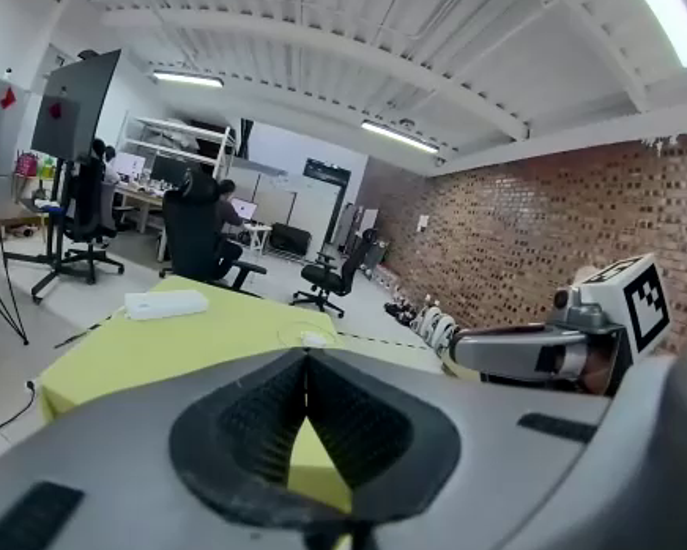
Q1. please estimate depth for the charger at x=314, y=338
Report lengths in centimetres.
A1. roughly 72.3 centimetres

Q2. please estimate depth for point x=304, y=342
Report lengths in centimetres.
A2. roughly 68.0 centimetres

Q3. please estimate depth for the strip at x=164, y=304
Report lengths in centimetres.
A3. roughly 49.6 centimetres

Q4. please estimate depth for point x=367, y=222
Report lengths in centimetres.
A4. roughly 592.3 centimetres

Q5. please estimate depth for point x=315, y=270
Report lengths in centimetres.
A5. roughly 263.0 centimetres

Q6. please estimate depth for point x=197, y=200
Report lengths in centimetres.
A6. roughly 105.6 centimetres

